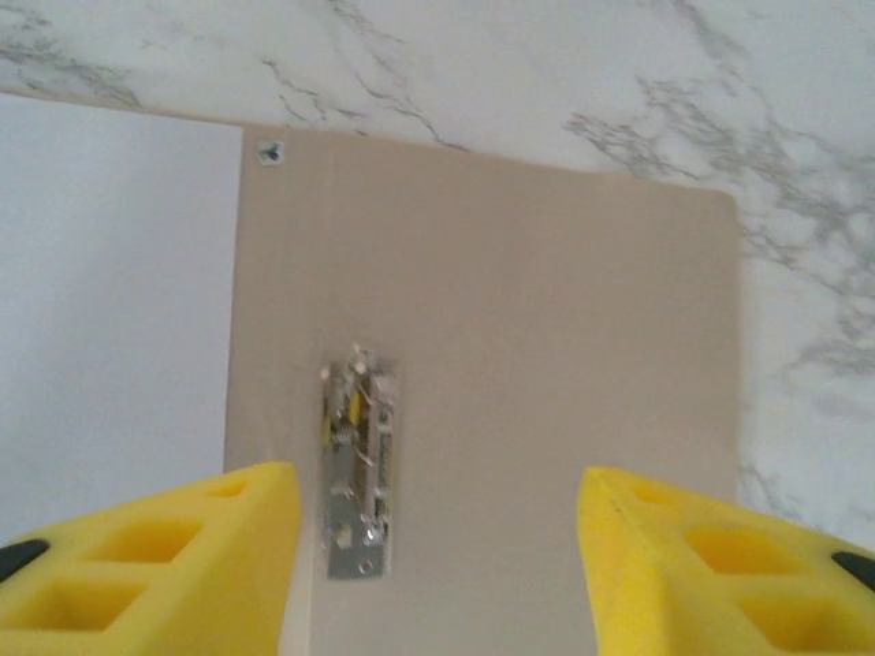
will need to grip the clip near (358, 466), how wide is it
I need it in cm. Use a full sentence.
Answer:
The clip near (358, 466) measures 3.1 centimeters across.
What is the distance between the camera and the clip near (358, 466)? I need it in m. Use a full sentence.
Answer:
The depth of the clip near (358, 466) is 0.244 meters.
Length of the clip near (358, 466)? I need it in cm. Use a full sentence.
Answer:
Judging from the image, the clip near (358, 466) is about 10.7 centimeters long.
